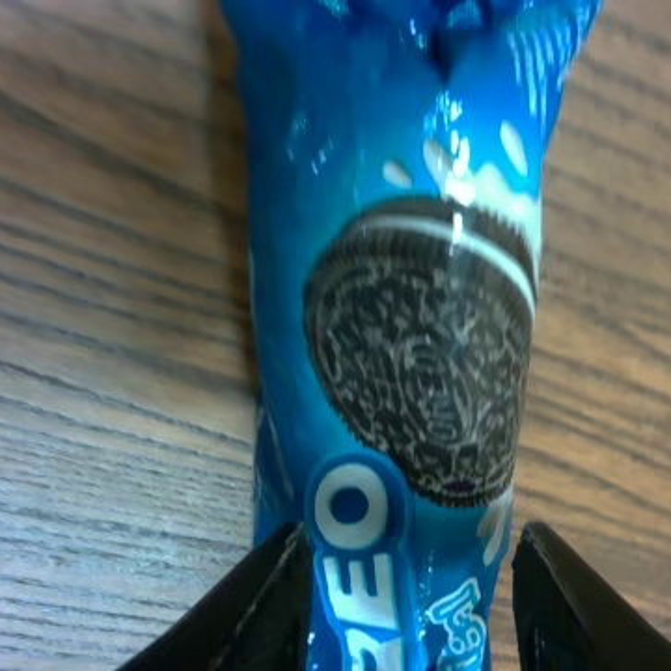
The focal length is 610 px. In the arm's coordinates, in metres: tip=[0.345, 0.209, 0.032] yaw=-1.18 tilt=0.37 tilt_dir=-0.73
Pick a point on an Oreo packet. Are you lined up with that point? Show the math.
Oreo packet: pixel (401, 90)
Going straight down, the gripper lands at: (409, 555)
Offset right in the image ≈ -0.001 m
Offset up in the image ≈ 0.069 m
Image right, in the arm's axes = (cos(yaw), sin(yaw)) = (cos(-1.18), sin(-1.18)) = (0.381, -0.925)
Image up, in the arm's axes = (-sin(yaw), cos(yaw)) = (0.925, 0.381)
Move = offset right × image right + offset up × image up = -0.001 × (0.381, -0.925) + 0.069 × (0.925, 0.381) = (0.063, 0.027) m
New position = tip + move = (0.345, 0.209) + (0.063, 0.027) = (0.408, 0.236) m
Length of the move = √(0.063² + 0.027²) = 0.069 m
Lined up (within 0.02 m)? 0.069 ≥ 0.02, so no
